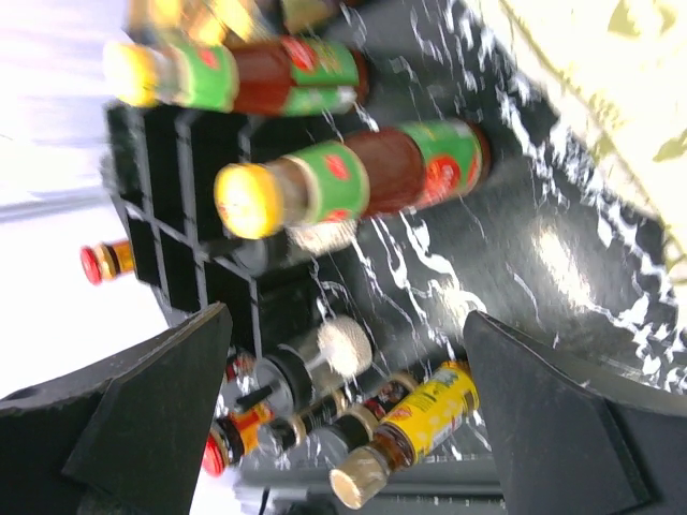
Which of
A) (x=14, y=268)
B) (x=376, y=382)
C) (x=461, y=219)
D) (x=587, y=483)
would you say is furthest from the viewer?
(x=14, y=268)

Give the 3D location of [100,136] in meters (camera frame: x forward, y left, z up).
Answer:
(0.814, 0.484, 0.245)

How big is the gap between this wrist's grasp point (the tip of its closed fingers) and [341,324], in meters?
0.30

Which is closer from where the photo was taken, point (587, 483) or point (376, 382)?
point (587, 483)

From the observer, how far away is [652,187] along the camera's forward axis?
0.647 ft

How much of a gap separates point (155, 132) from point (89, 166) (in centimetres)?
47.3

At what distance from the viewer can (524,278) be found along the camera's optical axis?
30.5 centimetres

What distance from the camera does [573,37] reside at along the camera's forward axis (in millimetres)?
205

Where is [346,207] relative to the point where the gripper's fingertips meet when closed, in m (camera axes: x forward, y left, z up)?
(0.065, -0.001, 0.047)

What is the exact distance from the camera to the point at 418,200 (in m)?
0.25

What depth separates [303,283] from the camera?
0.48 m

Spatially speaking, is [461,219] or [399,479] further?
[399,479]

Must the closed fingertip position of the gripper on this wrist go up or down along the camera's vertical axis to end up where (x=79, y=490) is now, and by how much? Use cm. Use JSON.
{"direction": "down", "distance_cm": 1.9}

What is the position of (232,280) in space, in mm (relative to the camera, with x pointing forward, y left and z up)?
(539, 148, -24)

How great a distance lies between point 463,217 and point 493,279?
0.05 m

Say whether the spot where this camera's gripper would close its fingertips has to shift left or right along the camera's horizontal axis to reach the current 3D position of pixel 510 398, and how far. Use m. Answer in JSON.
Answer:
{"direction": "right", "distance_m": 0.042}

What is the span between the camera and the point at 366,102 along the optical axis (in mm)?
362

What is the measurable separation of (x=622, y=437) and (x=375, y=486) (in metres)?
0.24

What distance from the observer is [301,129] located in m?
0.41

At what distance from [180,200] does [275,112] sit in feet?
1.05

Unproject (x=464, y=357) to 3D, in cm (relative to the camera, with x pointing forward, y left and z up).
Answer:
(36.5, -10.1, -8.3)

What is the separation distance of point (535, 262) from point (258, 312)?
0.27m

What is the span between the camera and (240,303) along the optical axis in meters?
0.56

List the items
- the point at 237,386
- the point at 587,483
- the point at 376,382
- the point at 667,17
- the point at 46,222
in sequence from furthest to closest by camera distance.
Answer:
the point at 46,222 → the point at 237,386 → the point at 376,382 → the point at 667,17 → the point at 587,483

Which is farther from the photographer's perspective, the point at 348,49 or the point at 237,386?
the point at 237,386

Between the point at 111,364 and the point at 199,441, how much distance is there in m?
0.04

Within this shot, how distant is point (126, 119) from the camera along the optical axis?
1.966 feet
